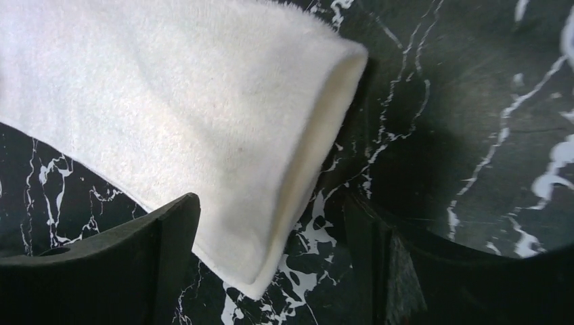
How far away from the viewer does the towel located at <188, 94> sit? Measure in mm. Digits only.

162

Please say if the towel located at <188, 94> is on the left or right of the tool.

left

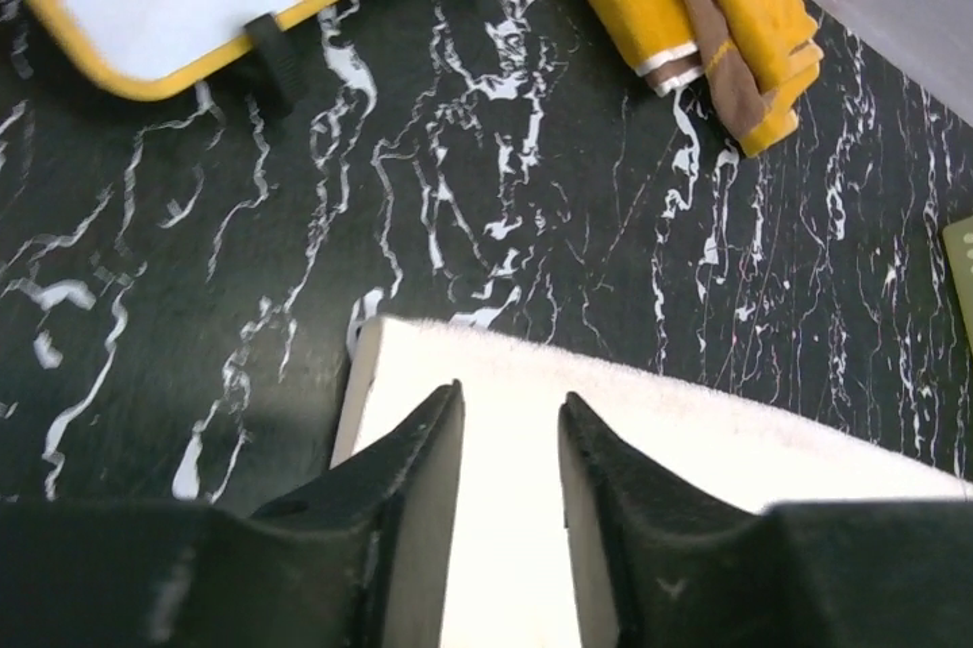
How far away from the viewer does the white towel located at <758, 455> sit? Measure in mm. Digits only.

379

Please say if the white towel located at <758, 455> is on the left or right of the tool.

right

